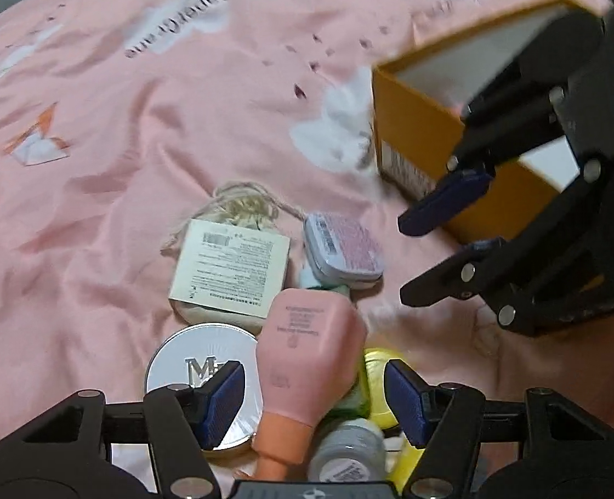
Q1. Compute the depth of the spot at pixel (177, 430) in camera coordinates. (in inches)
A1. 3 in

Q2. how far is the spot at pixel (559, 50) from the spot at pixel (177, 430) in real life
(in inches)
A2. 7 in

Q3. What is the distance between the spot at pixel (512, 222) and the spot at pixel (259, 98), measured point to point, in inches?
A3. 9 in

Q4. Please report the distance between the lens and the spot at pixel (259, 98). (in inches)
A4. 13 in

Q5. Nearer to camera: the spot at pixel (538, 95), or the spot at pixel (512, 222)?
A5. The spot at pixel (538, 95)

